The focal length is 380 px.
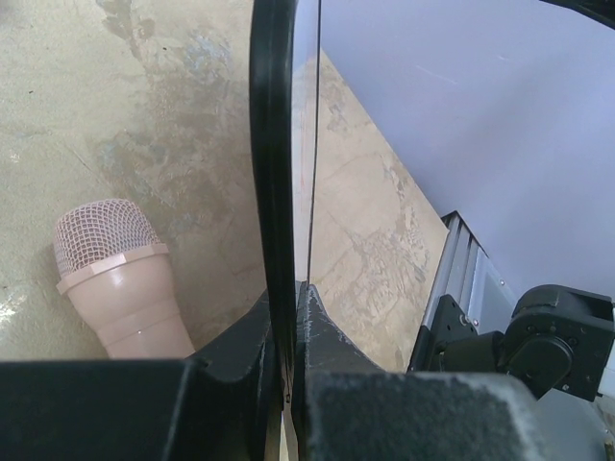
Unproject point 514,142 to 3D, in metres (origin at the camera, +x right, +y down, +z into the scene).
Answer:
(0.278, -0.126, 0.515)

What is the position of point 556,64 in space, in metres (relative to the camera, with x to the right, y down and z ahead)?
(0.299, -0.208, 0.455)

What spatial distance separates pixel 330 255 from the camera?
0.340 metres

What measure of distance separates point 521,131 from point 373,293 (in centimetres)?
33.1

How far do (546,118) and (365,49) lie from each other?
25.9 centimetres

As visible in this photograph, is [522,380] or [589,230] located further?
[589,230]

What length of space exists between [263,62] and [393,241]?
1.264 ft

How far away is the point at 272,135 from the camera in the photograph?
2.54 inches

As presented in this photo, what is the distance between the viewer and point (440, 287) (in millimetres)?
457

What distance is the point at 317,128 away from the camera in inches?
16.43

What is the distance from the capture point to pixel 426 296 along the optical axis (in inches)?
17.06

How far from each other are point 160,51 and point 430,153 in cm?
40.2

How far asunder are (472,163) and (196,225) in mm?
445

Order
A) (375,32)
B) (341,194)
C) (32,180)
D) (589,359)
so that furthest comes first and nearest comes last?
(375,32), (341,194), (589,359), (32,180)

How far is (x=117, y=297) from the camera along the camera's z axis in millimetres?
159

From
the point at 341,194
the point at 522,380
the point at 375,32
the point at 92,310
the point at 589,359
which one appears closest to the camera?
the point at 92,310

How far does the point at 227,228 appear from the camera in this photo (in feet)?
0.881

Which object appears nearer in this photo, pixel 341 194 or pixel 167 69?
pixel 167 69

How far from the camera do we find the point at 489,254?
0.611 meters

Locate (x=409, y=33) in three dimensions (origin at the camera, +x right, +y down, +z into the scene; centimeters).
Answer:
(12.9, -26.8, 49.7)

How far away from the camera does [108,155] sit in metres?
0.227

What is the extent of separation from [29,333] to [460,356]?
0.330m

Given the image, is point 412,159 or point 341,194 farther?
point 412,159
